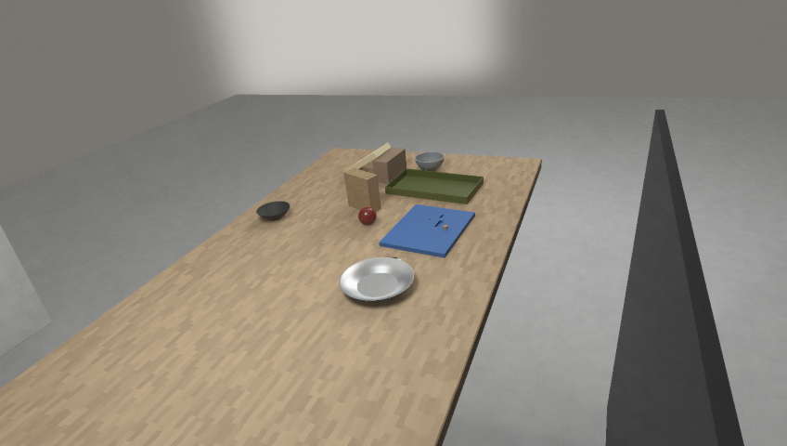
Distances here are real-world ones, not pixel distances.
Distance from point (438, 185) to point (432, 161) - 155 millimeters
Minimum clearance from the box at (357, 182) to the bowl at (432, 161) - 222 millimeters
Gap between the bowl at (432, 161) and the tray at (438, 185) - 20 millimeters
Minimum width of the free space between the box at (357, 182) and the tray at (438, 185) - 70 millimeters
